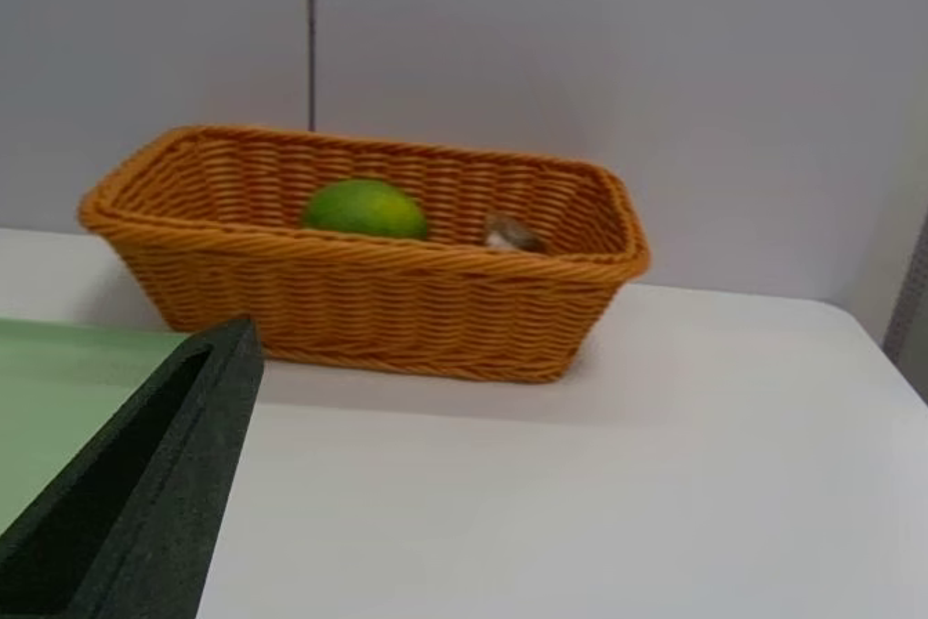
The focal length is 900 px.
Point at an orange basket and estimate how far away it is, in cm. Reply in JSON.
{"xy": [450, 307], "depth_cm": 46.6}
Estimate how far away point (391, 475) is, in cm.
41.6
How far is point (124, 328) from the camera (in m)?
0.509
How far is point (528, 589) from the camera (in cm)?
35.8
